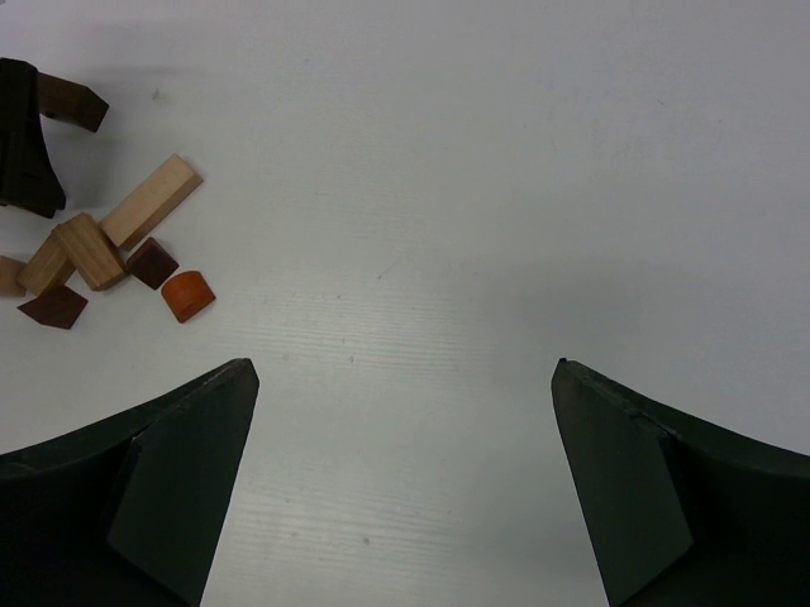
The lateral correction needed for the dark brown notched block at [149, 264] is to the left.
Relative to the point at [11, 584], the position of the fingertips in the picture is higher.
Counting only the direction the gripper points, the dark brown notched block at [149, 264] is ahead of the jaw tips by 21 cm.
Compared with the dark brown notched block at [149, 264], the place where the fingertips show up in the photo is lower.
